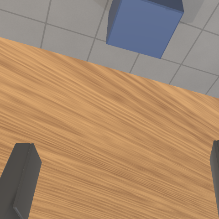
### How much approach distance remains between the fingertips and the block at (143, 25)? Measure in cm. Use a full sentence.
The fingertips would draw even with the block at (143, 25) after a forward move of 9.2 cm.

